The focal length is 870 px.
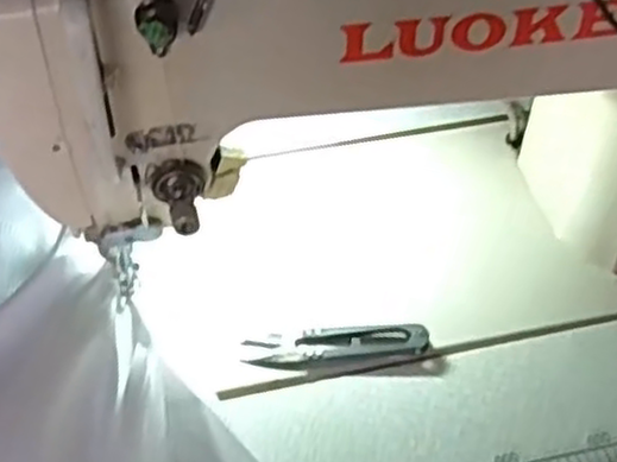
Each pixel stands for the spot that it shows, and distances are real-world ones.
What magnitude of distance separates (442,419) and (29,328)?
8.89 inches

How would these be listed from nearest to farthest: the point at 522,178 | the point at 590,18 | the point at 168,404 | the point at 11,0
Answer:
the point at 11,0 < the point at 590,18 < the point at 168,404 < the point at 522,178

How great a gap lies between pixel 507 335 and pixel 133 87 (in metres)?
0.26

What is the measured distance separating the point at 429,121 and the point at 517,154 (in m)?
0.06

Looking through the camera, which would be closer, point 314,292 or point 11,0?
point 11,0

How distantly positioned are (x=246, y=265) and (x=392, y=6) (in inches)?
8.81

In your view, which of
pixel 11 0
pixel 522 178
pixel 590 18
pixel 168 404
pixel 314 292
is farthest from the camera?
pixel 522 178

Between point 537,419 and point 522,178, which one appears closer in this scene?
point 537,419

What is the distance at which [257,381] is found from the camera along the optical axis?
0.47 m

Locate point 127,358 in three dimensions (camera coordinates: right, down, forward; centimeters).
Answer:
(-9.8, 6.9, 47.1)

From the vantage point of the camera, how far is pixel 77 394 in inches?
16.93

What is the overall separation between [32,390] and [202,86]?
177mm

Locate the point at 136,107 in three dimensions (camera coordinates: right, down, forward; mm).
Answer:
(-73, -52, 371)

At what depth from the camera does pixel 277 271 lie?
1.781 ft

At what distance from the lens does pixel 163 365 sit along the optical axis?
456 mm

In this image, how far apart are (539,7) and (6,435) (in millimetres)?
308

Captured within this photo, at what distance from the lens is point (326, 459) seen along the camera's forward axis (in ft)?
1.46

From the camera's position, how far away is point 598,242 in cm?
52.5

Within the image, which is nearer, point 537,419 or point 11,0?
point 11,0

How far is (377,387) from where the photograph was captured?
18.63 inches

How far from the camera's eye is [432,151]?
612mm

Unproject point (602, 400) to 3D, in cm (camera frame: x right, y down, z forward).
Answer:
(15.8, 9.1, 46.8)

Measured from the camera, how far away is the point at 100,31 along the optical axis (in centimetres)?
34.7
